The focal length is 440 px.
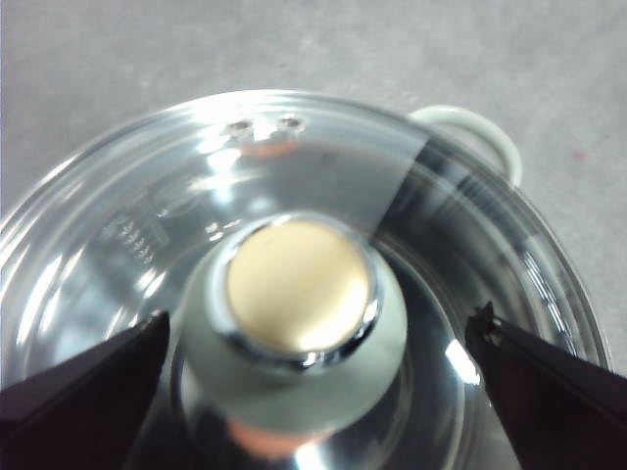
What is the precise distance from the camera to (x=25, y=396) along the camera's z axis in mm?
84

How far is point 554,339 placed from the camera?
18.9 cm

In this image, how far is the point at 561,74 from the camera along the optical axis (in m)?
0.437

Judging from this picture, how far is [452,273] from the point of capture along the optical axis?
0.797 ft

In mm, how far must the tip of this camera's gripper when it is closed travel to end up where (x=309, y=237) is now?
27

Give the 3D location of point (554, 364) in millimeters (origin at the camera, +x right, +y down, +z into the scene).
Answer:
(50, 28, 96)

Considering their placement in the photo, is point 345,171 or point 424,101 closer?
point 345,171

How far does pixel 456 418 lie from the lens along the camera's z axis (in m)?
0.237

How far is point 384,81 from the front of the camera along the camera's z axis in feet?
1.372

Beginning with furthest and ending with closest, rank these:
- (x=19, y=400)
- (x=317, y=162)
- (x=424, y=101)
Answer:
(x=424, y=101)
(x=317, y=162)
(x=19, y=400)

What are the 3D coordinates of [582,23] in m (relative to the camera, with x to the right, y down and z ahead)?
(0.279, -0.227, 0.474)

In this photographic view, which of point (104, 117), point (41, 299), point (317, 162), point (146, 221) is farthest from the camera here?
point (104, 117)

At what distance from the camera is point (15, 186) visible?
0.348 meters

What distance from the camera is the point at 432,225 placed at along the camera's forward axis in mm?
236

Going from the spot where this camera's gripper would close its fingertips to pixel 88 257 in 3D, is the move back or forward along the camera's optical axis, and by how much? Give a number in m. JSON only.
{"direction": "forward", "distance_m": 0.056}

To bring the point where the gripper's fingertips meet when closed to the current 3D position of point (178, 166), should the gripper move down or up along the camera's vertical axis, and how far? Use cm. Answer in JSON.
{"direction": "up", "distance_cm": 5.8}

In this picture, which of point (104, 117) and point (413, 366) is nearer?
point (413, 366)

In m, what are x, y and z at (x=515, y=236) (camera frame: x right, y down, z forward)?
(0.091, 0.000, 0.209)

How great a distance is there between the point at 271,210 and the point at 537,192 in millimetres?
251

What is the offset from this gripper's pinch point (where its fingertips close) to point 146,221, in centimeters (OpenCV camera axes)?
(-7.9, -3.3, 6.9)

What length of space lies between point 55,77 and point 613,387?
46.0cm

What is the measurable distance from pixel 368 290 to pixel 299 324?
0.075ft

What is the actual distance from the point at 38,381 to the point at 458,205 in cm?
18.9

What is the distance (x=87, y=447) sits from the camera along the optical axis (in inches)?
3.66

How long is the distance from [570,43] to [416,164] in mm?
353

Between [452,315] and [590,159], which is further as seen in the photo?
[590,159]

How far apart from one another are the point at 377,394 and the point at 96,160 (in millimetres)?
153
